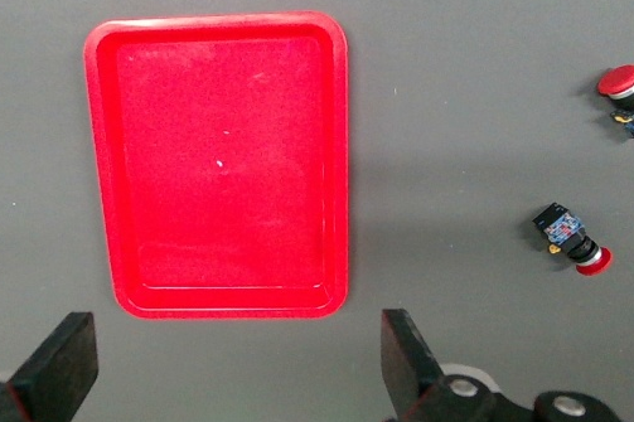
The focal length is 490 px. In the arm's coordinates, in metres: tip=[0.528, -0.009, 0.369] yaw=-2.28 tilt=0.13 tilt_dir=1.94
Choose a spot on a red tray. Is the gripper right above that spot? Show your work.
Red tray: pixel (221, 111)
Going straight down, the gripper lands at: (283, 143)
Error right in the image ≈ -0.066 m
Error up in the image ≈ 0.037 m
Image right, in the arm's axes = (cos(yaw), sin(yaw)) = (cos(-2.28), sin(-2.28)) = (-0.651, -0.759)
Image up, in the arm's axes = (-sin(yaw), cos(yaw)) = (0.759, -0.651)
Move = error right × image right + error up × image up = -0.066 × (-0.651, -0.759) + 0.037 × (0.759, -0.651) = (0.071, 0.026) m
Goal = tip + move = (0.528, -0.009) + (0.071, 0.026) = (0.599, 0.017) m
Length of the move = √(0.071² + 0.026²) = 0.076 m
Lined up (within 0.02 m)? 0.076 ≥ 0.02, so no
